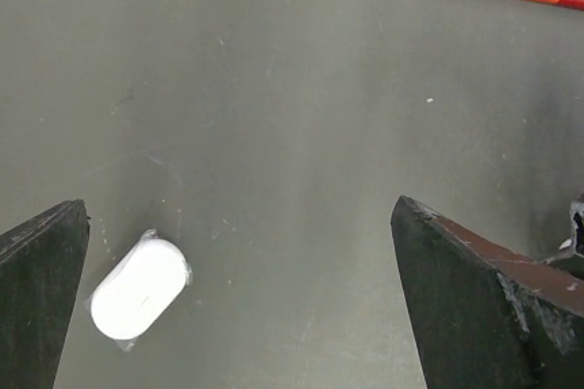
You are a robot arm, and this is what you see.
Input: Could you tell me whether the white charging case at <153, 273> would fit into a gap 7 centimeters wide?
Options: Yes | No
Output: Yes
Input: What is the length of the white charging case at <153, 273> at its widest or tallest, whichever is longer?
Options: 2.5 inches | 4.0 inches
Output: 2.5 inches
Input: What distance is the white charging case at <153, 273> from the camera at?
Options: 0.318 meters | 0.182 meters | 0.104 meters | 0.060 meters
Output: 0.318 meters
